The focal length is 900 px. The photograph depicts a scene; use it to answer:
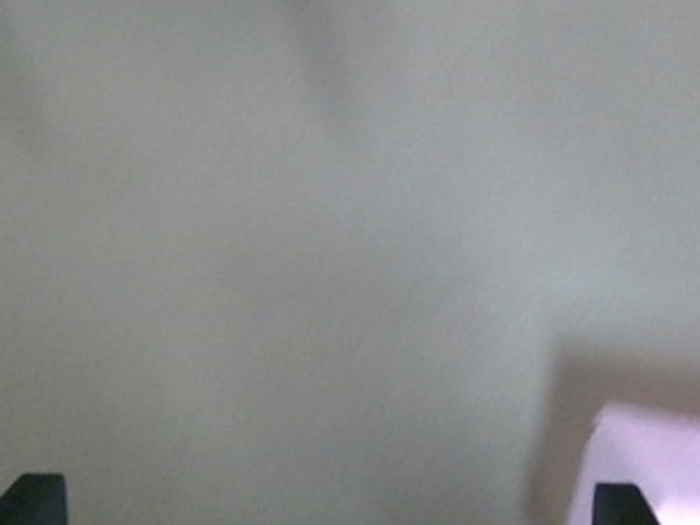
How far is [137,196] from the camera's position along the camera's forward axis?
0.916 feet

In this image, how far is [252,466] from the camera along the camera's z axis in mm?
307

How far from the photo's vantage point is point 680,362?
0.987 feet

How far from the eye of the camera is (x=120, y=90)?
270mm

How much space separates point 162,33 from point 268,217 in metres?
0.065

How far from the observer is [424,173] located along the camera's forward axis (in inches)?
11.00

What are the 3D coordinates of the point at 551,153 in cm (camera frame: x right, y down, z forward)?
(6.4, -3.5, 27.8)

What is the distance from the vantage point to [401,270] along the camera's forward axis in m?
0.289

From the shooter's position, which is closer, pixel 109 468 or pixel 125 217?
pixel 125 217

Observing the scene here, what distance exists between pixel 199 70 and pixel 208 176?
3.3cm

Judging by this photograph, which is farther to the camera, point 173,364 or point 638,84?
point 173,364

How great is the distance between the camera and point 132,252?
284mm

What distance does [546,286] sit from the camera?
0.292 meters

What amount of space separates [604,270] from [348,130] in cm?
9.6

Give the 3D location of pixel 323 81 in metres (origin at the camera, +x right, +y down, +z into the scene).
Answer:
(-0.008, -0.055, 0.270)

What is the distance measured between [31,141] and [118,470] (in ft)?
0.370

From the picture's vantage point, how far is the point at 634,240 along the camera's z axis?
0.944 ft

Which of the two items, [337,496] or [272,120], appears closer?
[272,120]

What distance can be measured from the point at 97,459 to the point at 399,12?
176 mm

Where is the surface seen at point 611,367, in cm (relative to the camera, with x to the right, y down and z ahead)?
(8.8, 3.5, 30.1)

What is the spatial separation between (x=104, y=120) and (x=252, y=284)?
0.068 metres
